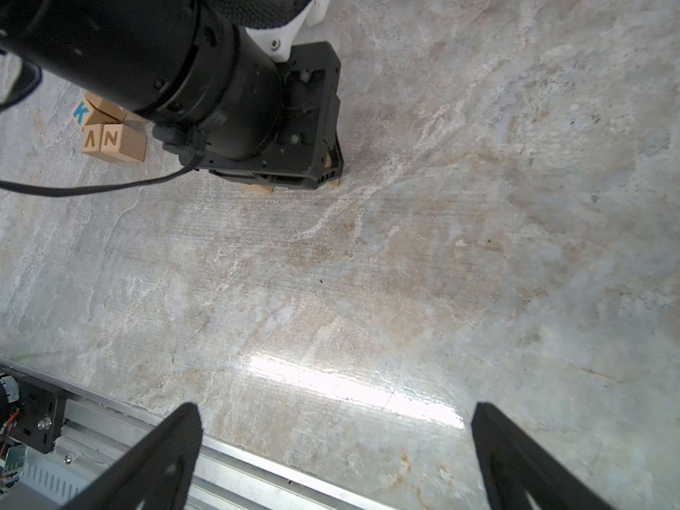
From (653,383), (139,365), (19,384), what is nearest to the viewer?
(653,383)

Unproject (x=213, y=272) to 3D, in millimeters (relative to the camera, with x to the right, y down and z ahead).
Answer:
(-132, 17, 299)

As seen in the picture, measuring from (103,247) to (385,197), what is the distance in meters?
0.34

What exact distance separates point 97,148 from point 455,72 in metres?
0.38

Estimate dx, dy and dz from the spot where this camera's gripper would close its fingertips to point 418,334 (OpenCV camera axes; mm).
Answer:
(63, 10, 139)

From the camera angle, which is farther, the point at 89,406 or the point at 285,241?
the point at 89,406

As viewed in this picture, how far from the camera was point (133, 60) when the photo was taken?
0.324 ft

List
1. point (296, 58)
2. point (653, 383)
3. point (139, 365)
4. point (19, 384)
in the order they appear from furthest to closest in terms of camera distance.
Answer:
point (19, 384) > point (139, 365) > point (653, 383) > point (296, 58)

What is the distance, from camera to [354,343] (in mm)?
249

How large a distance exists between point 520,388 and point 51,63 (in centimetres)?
29.5

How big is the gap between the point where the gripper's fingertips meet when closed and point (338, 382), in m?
0.17

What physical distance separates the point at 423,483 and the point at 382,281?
15.1cm

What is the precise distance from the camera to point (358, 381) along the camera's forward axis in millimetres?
246

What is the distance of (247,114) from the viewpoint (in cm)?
13.9

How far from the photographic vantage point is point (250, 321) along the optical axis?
0.28 meters

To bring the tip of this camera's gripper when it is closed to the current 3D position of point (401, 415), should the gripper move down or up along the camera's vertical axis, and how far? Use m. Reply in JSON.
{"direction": "down", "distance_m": 0.071}

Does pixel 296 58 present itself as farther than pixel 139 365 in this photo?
No

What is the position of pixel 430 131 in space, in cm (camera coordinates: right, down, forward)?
(7.7, -9.8, 24.3)

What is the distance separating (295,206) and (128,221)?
21.8cm

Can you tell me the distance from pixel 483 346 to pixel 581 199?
123 millimetres

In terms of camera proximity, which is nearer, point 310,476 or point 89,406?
point 310,476

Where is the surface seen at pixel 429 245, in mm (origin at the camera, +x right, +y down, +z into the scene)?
(74, -8, 236)

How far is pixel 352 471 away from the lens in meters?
0.24

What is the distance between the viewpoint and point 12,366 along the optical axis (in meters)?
0.39

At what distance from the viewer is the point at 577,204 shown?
20.7cm

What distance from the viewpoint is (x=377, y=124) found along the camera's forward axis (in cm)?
25.8

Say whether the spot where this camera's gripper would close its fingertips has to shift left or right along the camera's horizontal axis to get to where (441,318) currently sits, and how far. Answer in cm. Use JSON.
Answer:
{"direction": "right", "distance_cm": 8.0}
